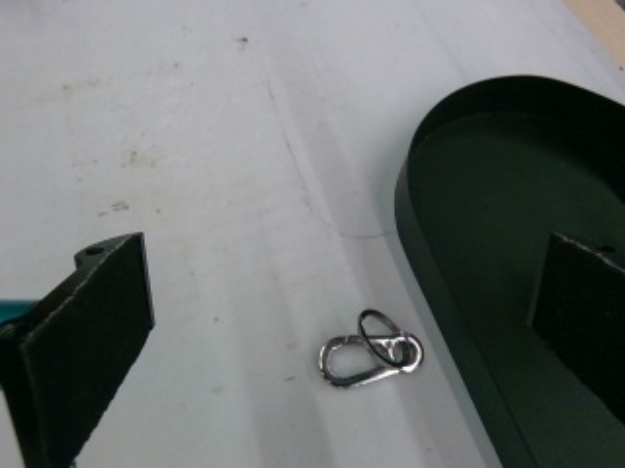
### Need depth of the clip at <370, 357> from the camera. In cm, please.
approx. 19.8 centimetres

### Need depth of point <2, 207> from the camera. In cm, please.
approx. 22.0 centimetres

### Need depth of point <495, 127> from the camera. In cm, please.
approx. 26.3 centimetres

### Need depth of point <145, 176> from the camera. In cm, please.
approx. 23.5 centimetres

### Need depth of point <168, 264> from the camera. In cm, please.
approx. 21.2 centimetres

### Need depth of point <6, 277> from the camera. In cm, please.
approx. 20.3 centimetres

